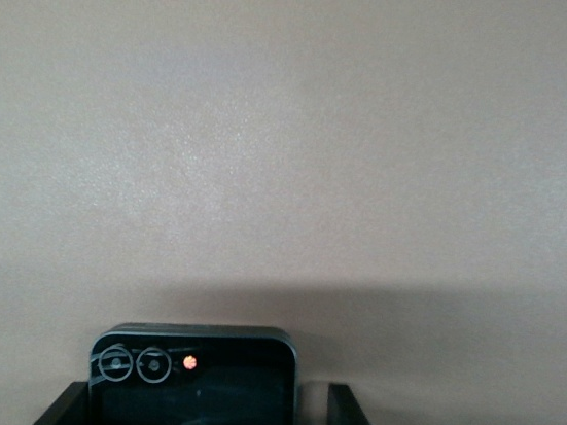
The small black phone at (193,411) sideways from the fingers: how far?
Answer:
0.2 inches to the left
